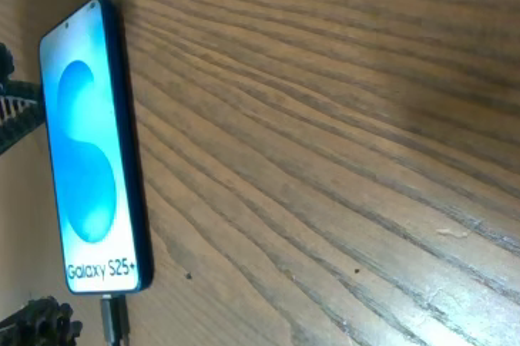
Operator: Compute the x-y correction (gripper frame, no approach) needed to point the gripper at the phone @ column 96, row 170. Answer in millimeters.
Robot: left: 102; down: 41
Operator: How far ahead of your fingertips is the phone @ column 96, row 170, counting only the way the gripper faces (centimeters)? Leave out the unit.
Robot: 15.3
